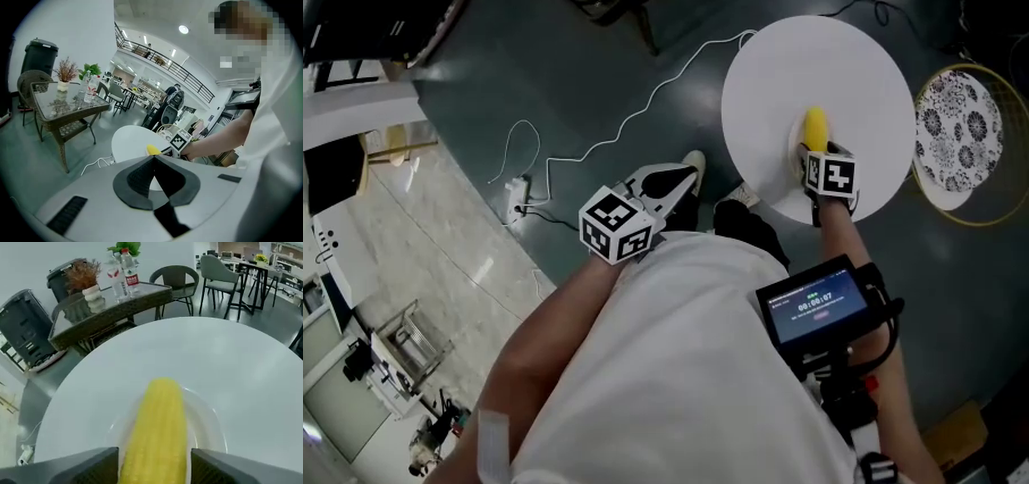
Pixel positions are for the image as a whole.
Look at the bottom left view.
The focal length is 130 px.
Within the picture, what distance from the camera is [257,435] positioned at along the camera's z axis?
103 mm

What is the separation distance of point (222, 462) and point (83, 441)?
0.527 feet

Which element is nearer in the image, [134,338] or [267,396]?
[267,396]

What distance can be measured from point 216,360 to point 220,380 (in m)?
0.04

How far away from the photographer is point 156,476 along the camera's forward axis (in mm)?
61

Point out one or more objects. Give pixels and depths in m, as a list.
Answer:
- shallow white plate (210, 416): 0.132 m

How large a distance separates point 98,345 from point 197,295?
2.29 meters

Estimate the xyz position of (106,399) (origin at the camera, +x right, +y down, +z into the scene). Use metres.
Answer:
(-0.067, 0.053, 0.175)

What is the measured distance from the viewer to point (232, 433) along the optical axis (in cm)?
11.3

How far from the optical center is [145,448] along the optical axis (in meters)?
0.08

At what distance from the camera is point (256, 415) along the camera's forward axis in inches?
4.76

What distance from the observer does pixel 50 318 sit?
1.62 meters

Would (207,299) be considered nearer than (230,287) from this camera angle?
No

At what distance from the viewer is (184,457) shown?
0.07 m

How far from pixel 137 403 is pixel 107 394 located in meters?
0.05

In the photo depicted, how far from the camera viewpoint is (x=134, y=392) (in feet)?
0.58

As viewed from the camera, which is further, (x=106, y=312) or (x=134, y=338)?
(x=106, y=312)

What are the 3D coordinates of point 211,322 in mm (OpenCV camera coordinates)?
(142, -101, 285)
